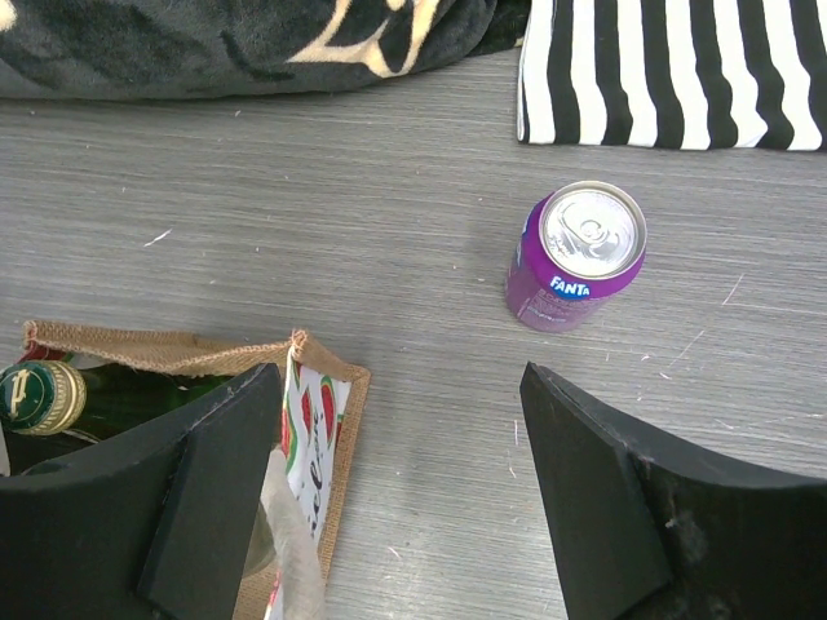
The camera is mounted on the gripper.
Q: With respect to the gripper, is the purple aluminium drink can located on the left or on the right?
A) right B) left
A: A
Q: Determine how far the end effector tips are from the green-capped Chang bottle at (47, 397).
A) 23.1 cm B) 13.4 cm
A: B
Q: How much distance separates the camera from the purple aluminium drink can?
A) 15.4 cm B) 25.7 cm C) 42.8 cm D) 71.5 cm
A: B
